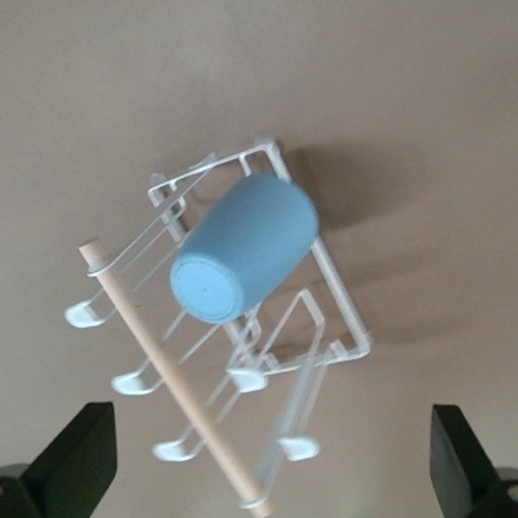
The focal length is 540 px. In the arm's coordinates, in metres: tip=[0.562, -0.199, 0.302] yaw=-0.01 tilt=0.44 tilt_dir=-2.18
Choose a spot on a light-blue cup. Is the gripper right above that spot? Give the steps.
Light-blue cup: pixel (245, 245)
Spot straight below the gripper: (389, 150)
Gap right in the picture ≈ -0.073 m
Gap up in the picture ≈ -0.024 m
Picture right, in the arm's axes = (cos(yaw), sin(yaw)) = (cos(-0.01), sin(-0.01)) = (1.000, -0.010)
Picture up, in the arm's axes = (-sin(yaw), cos(yaw)) = (0.010, 1.000)
Move = gap right × picture right + gap up × picture up = -0.073 × (1.000, -0.010) + (-0.024) × (0.010, 1.000) = (-0.073, -0.023) m
Target = tip + move = (0.562, -0.199) + (-0.073, -0.023) = (0.489, -0.222) m
Length of the move = √((-0.073)² + (-0.023)²) = 0.077 m
Lined up (within 0.02 m)? 0.077 ≥ 0.02, so no
